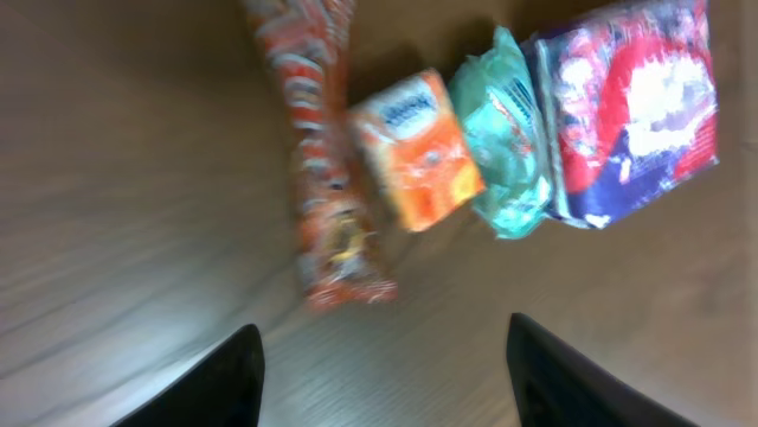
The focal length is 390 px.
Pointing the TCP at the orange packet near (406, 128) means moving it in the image up.
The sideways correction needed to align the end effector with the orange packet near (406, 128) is 1.5 cm to the right.
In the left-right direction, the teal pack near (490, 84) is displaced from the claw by 6.0 cm to the right.
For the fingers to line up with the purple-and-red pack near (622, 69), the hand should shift 13.8 cm to the right.
